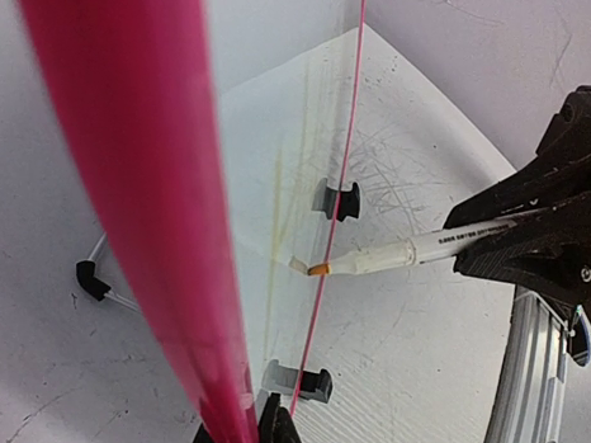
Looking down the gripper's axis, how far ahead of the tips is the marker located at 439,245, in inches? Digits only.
2.1
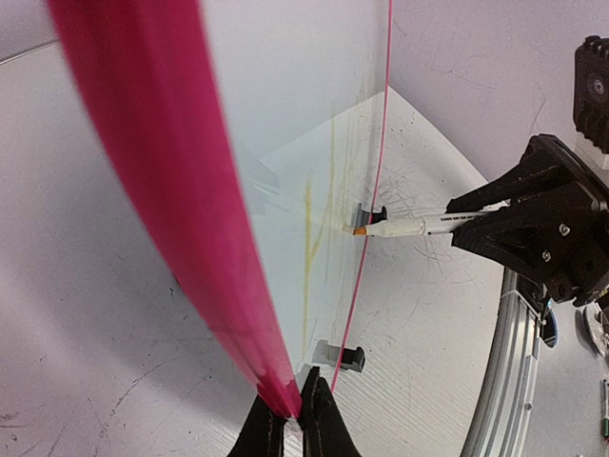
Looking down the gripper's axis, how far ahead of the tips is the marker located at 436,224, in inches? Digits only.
3.2
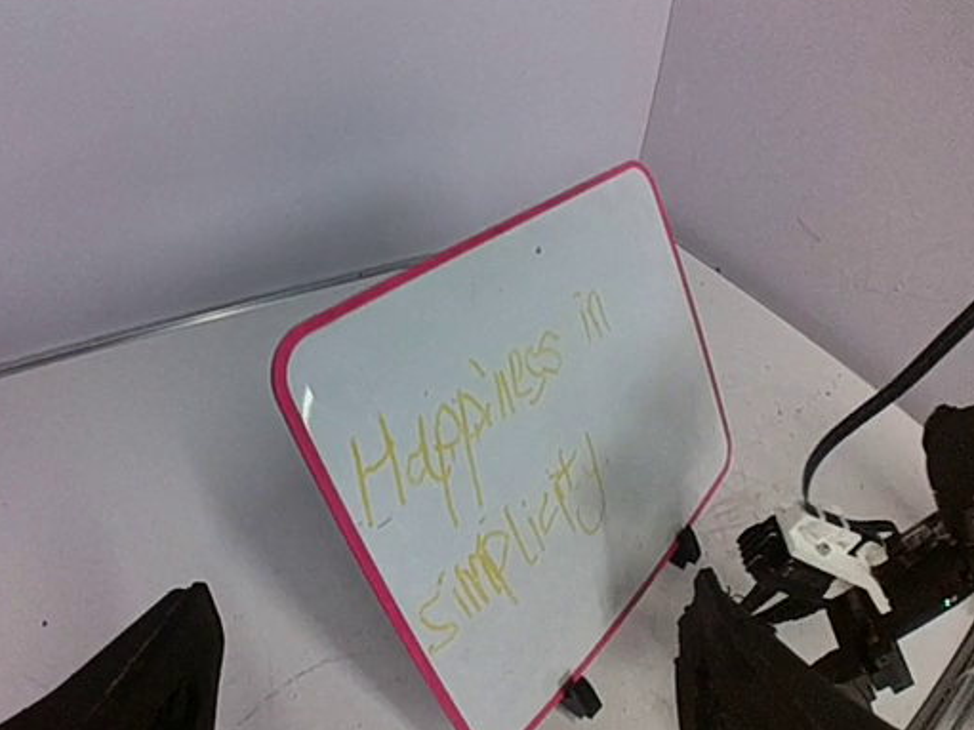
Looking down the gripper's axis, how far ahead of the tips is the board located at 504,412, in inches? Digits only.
8.7
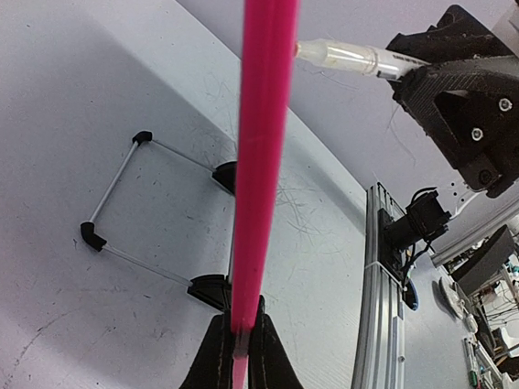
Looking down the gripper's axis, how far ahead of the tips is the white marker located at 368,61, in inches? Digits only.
1.2
